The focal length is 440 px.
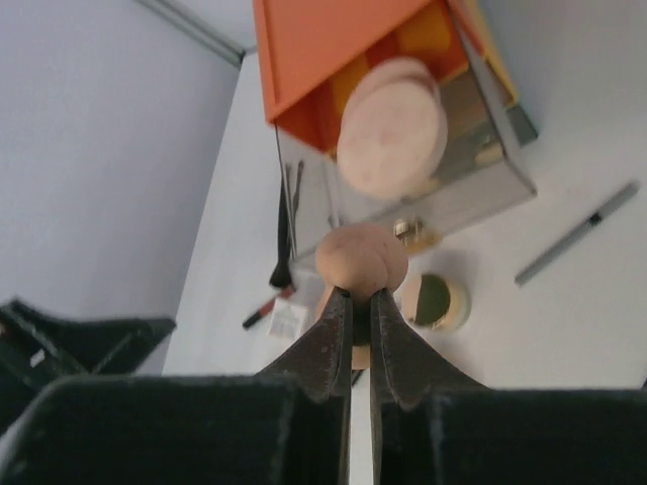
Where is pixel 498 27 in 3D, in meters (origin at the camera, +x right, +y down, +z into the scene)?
(0.201, -0.246, 0.478)

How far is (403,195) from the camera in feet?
1.02

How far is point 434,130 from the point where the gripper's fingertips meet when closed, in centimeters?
17.9

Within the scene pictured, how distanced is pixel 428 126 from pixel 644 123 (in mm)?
220

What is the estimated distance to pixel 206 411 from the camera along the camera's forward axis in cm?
3.3

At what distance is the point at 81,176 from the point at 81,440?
78.2cm

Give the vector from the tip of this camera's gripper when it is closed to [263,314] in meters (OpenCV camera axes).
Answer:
(-0.096, 0.084, 0.469)

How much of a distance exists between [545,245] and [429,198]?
0.666ft

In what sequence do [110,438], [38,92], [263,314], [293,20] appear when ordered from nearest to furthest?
[110,438] < [293,20] < [263,314] < [38,92]

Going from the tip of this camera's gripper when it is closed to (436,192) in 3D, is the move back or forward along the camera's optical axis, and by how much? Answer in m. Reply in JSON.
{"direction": "forward", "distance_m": 0.094}

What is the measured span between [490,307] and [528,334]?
0.04 metres

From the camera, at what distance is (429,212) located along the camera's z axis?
0.26m

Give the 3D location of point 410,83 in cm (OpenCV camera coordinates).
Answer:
(6.4, -11.6, 31.2)

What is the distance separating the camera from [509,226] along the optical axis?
416 mm

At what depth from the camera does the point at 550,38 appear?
0.43m

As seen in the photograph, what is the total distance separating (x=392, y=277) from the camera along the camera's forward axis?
14.3 centimetres

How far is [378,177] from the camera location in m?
0.31

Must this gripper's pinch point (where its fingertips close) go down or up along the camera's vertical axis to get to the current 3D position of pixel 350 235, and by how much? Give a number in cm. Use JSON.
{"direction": "up", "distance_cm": 1.9}

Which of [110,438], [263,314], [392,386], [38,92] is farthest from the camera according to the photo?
[38,92]

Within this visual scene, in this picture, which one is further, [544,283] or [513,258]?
[513,258]

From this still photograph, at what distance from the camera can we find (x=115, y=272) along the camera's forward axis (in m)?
0.77

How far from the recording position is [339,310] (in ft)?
0.39

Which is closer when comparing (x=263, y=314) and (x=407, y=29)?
(x=407, y=29)

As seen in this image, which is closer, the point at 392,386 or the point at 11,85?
the point at 392,386

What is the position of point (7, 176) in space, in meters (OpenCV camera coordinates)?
(-0.439, -0.093, 0.653)

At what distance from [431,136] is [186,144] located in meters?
0.65

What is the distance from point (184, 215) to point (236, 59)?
1.066ft
